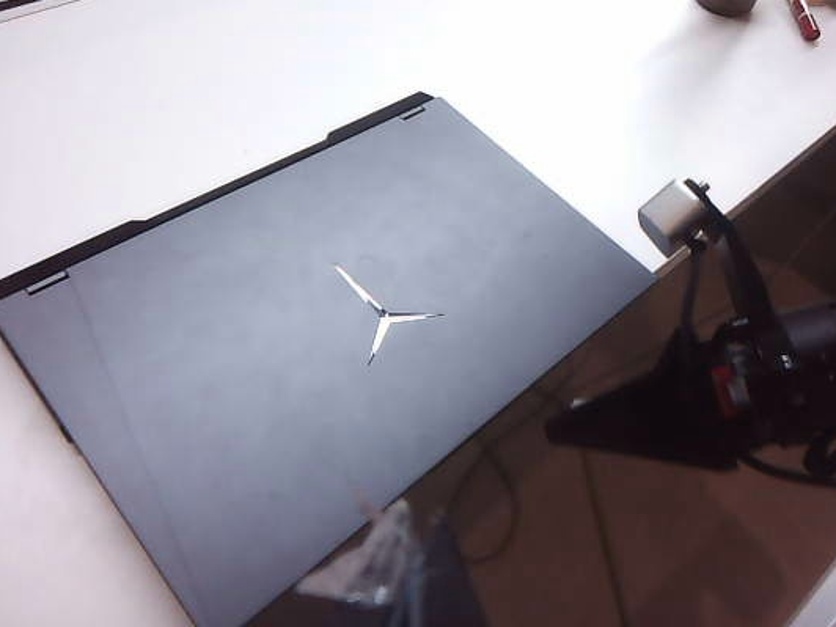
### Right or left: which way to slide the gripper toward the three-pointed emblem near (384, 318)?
Left

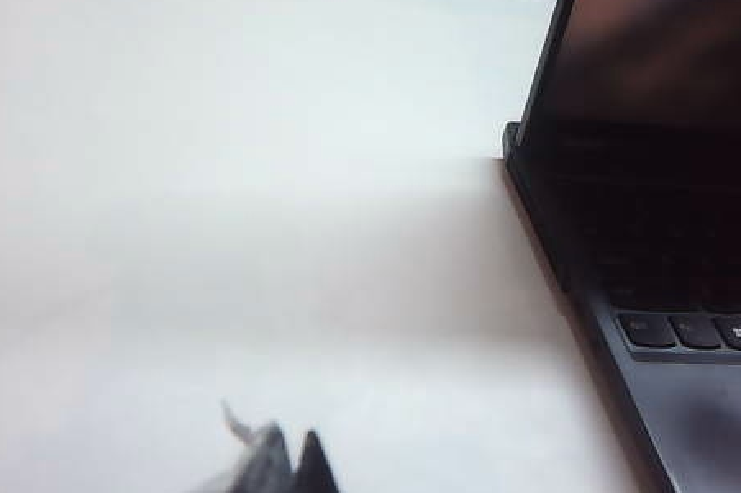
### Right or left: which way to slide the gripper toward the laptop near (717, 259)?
Right

